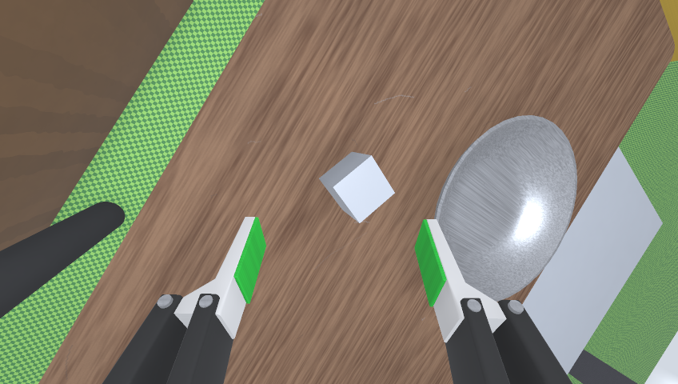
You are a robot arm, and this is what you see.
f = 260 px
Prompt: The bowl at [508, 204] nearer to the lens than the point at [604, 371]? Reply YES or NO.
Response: YES

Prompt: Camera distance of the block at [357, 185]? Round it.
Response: 16 cm

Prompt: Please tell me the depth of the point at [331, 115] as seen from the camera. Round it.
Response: 18 cm

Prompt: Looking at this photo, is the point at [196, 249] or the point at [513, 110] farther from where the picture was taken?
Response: the point at [513, 110]

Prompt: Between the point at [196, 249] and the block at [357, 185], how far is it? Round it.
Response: 11 cm

